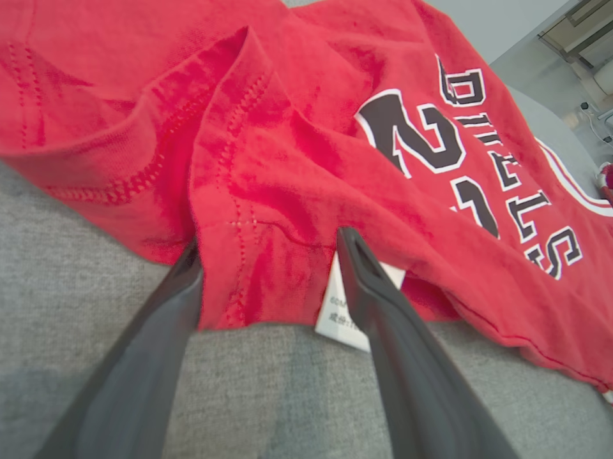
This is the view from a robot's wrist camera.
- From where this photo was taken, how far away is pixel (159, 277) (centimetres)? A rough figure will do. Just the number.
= 9
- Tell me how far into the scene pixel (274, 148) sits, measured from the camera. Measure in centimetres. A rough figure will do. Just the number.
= 11
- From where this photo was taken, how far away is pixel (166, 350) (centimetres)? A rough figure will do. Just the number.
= 6
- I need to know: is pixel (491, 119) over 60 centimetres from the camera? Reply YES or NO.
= NO
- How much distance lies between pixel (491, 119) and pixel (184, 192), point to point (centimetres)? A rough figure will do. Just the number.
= 23
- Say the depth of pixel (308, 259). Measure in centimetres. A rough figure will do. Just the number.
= 11
